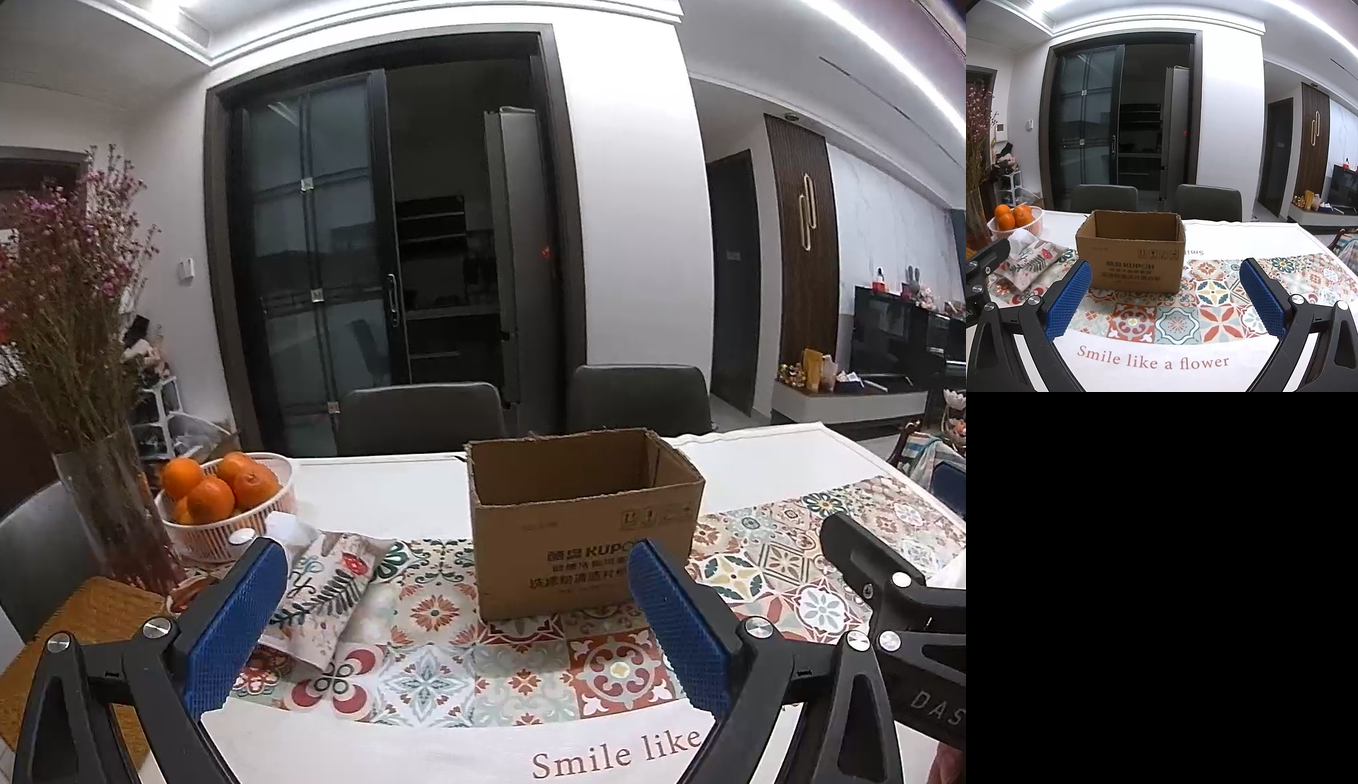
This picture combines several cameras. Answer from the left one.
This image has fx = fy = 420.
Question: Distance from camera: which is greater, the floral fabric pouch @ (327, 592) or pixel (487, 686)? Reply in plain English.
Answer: Between the floral fabric pouch @ (327, 592) and pixel (487, 686), the one lying at greater depth is the floral fabric pouch @ (327, 592).

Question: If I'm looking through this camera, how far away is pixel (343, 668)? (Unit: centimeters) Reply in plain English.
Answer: Pixel (343, 668) is at a depth of 32.2 cm.

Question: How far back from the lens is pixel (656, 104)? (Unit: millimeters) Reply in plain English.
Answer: The z-distance from the camera to pixel (656, 104) is 1304 mm.

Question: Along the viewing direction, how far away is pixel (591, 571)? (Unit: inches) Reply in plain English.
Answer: Looking through the camera, pixel (591, 571) is about 14.7 in away.

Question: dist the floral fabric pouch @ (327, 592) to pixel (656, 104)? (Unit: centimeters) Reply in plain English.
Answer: A string stretched from the floral fabric pouch @ (327, 592) to pixel (656, 104) would measure 191.5 cm.

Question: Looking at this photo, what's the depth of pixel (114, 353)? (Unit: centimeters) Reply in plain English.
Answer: Along the camera's viewing axis, pixel (114, 353) is 32.4 cm out.

